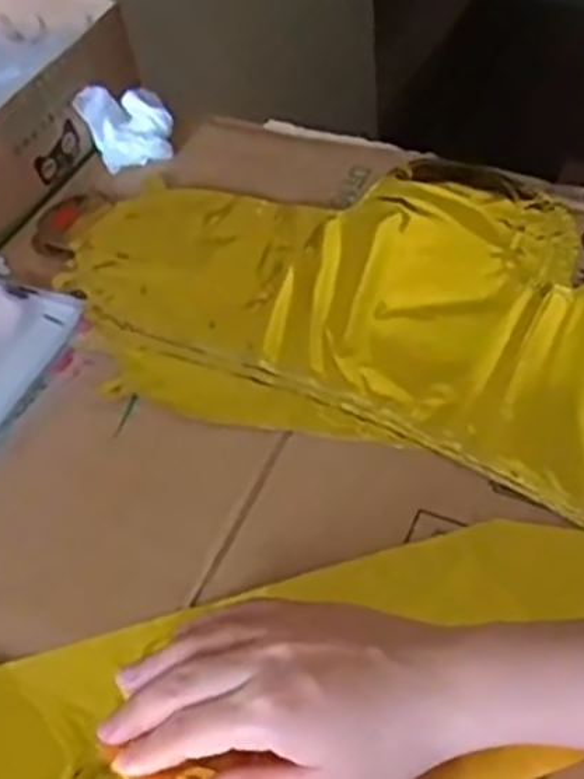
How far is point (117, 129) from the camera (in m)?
0.599
